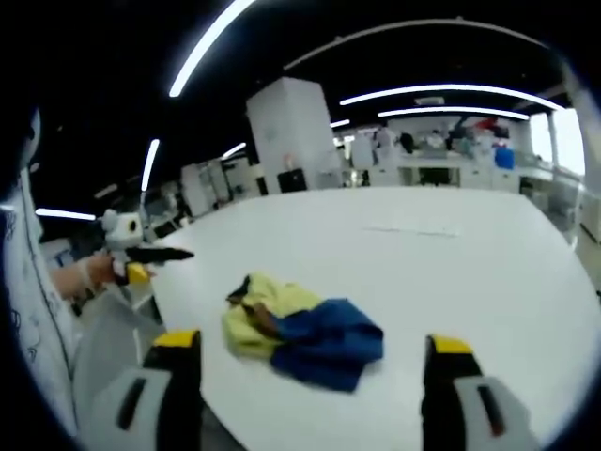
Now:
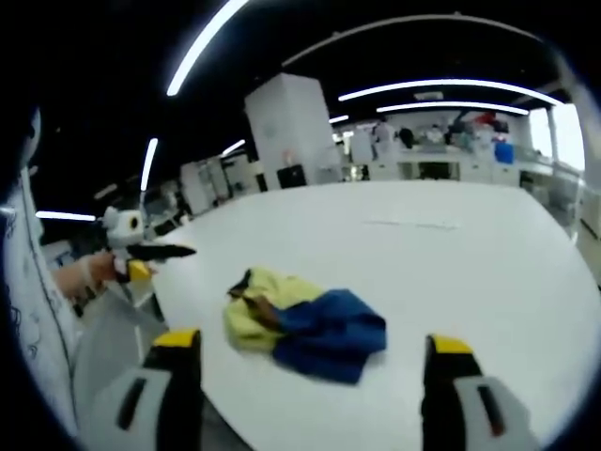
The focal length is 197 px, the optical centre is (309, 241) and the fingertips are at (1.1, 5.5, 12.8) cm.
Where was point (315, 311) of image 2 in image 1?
[314, 320]
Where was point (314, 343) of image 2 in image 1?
[312, 352]
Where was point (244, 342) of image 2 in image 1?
[243, 348]
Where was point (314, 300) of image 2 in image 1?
[312, 308]
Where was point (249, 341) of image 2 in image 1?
[248, 348]
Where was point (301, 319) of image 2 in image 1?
[299, 328]
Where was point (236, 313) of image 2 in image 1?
[235, 320]
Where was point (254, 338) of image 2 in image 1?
[253, 345]
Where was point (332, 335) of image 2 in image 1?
[331, 344]
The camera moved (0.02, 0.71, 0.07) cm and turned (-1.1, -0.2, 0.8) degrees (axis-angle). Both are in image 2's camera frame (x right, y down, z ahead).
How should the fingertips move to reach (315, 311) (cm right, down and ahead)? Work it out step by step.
Same point in image 1: (314, 320)
Lens distortion: small
With the camera's turn undone = (314, 320) rotated by (1.1, 0.2, -0.8) degrees = (316, 316)
Disparity in y = 316 - 311 = 5 px, too small to triangulate
Depth ≈ 23.9 cm
Right of the camera ≈ 0.9 cm
Down from the camera ≈ 8.8 cm
From the fingertips = (right, down, depth) - fingertips = (0.9, 8.8, 23.9) - (1.1, 5.5, 12.8) = (-0.2, 3.3, 11.1) cm
Is that point where the fingertips would close? no
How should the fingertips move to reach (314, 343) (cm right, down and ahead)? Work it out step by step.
Same point in image 1: (312, 352)
Lens distortion: too large to triangulate
Depth ≈ 20.3 cm
Right of the camera ≈ 0.6 cm
Down from the camera ≈ 11.5 cm
From the fingertips = (right, down, depth) - fingertips = (0.6, 11.5, 20.3) - (1.1, 5.5, 12.8) = (-0.5, 6.0, 7.5) cm
Is that point where the fingertips would close? no
